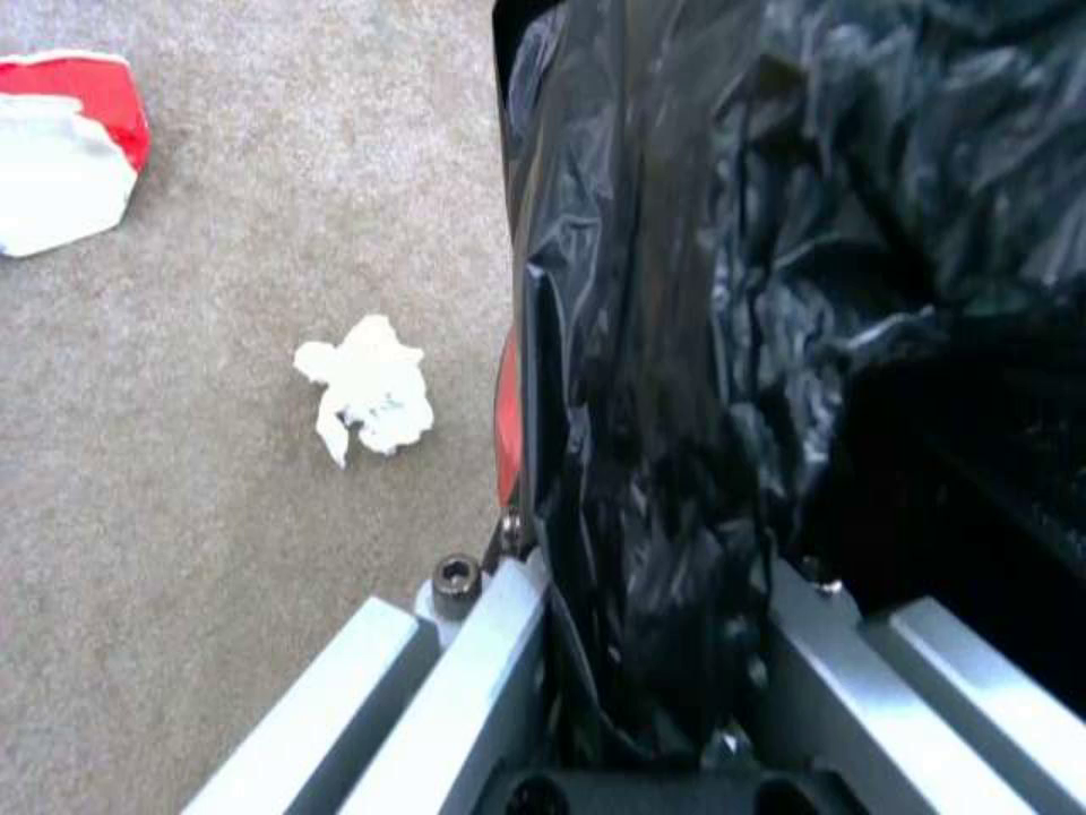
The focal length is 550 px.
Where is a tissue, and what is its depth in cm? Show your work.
Location: (367, 385)
Endpoints: (318, 406), (421, 370)
Span in pixels = sqrt((421 - 318)^2 + (406 - 370)^2) = 109 px
Physical span: about 7.1 cm
Distance = focal length * physical span / span in pixels = 550 * 7.1 / 109 = 35.8 cm
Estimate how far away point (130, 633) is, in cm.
29.6
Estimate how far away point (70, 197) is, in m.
0.346
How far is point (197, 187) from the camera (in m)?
0.409
